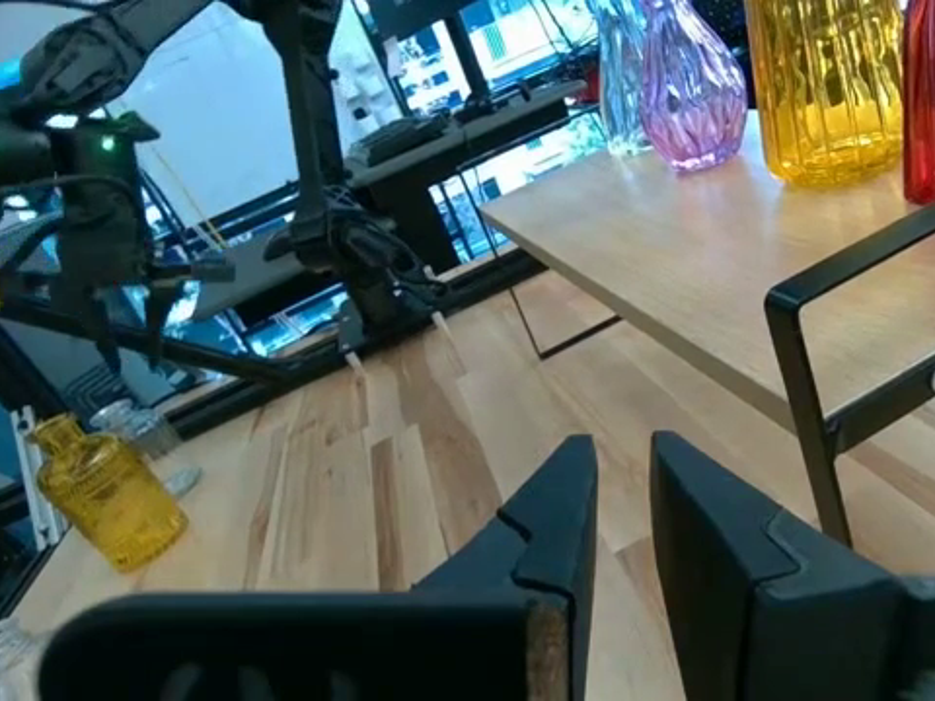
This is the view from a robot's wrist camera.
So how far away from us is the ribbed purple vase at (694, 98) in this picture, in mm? 351 mm.
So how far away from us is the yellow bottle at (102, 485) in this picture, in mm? 483 mm.
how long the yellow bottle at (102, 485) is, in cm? 13.2 cm.
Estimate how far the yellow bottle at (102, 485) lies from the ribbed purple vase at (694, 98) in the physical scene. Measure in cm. 51.2 cm.
